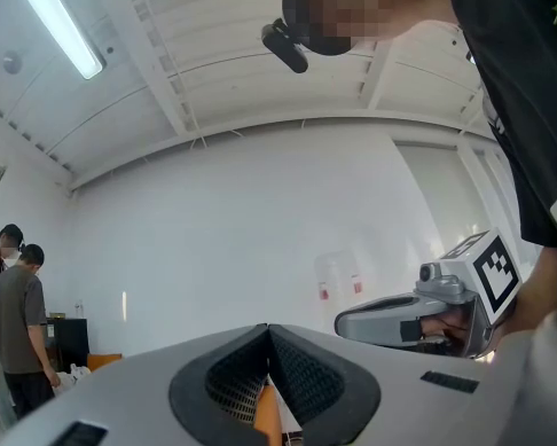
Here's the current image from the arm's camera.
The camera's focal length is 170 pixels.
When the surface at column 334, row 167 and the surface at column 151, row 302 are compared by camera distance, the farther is the surface at column 334, row 167.
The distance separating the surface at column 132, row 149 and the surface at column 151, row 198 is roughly 77 centimeters.
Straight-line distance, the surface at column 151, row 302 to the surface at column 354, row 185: 211 centimeters.
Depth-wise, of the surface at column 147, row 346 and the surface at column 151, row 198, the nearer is the surface at column 147, row 346.
